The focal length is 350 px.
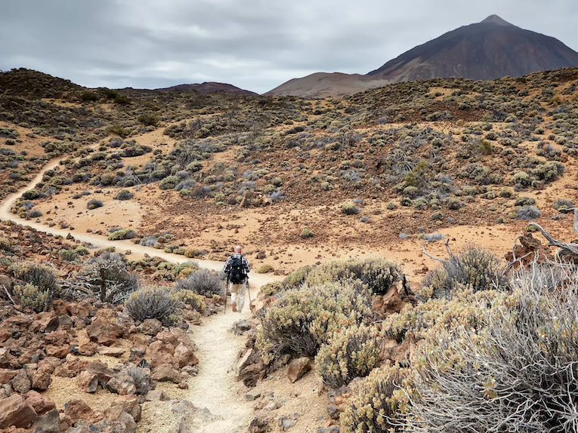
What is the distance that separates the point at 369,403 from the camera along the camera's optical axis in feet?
8.29

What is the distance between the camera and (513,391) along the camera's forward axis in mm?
1850

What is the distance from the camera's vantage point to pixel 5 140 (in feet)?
103

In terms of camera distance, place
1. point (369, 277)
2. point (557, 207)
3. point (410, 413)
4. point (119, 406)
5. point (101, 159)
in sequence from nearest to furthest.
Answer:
point (410, 413)
point (119, 406)
point (369, 277)
point (557, 207)
point (101, 159)

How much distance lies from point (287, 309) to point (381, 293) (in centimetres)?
259

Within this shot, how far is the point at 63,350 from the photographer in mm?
4178

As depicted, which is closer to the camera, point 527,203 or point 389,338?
point 389,338

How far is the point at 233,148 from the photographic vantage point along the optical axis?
29165 millimetres

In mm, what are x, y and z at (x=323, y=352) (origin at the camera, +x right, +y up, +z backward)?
(338, -1355, -3500)

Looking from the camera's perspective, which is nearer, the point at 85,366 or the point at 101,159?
the point at 85,366

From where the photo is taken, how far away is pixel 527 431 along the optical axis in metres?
1.80

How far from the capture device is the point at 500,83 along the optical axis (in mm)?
35572

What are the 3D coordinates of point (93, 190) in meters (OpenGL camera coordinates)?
(-13.74, 1.83, -24.81)

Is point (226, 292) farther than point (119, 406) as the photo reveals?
Yes

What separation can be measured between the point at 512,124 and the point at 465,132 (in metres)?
3.73

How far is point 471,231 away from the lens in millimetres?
13370

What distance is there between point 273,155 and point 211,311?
19.5m

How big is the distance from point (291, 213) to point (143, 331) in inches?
500

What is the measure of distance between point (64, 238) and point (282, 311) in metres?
14.8

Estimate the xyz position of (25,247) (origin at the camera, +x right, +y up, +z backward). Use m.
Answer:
(-7.95, -0.92, -10.66)

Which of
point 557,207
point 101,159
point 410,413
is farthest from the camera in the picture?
point 101,159

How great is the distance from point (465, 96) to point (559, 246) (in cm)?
3209

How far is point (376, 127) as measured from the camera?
28040 millimetres
